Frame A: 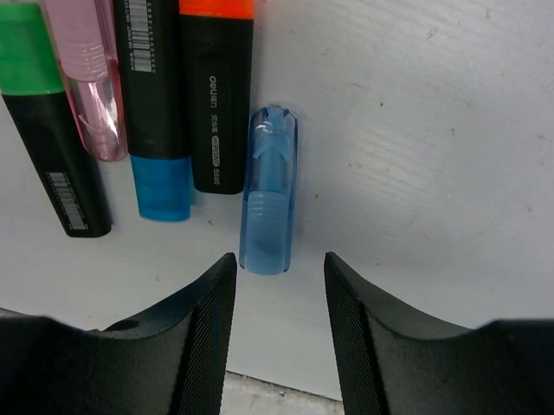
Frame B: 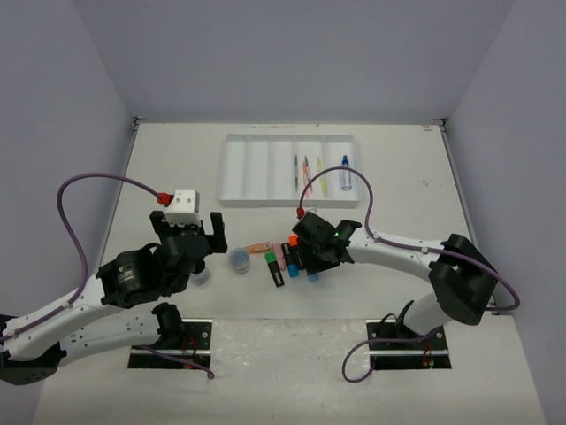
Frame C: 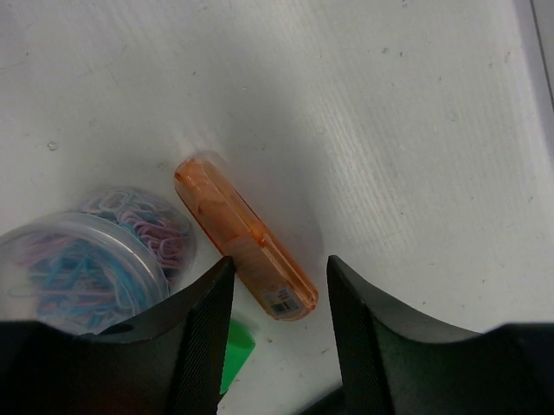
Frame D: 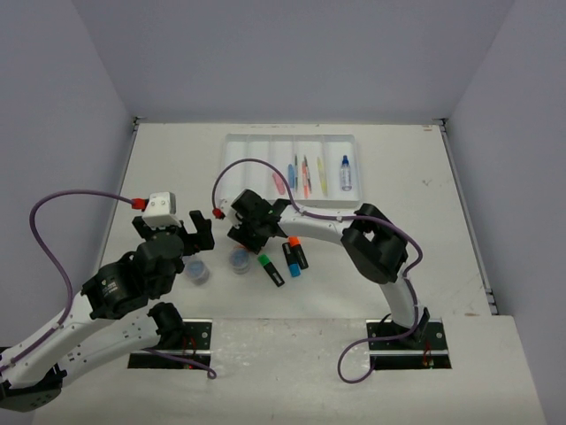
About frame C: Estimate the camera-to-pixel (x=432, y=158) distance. Roughly 14.7 cm.
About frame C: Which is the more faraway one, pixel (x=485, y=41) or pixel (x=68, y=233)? Pixel (x=485, y=41).
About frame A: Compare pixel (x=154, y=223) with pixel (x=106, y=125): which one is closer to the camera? Pixel (x=106, y=125).
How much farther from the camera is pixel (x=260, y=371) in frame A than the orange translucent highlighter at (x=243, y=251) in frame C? 9.2 cm.
